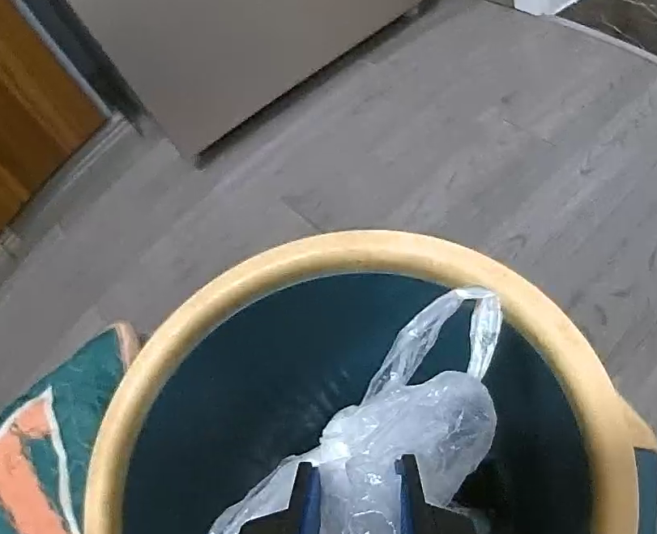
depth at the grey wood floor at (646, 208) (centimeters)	50.0
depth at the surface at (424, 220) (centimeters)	58.9
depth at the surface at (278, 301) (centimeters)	26.9
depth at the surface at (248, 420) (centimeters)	31.3
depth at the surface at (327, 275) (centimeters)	26.0
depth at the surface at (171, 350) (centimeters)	25.9
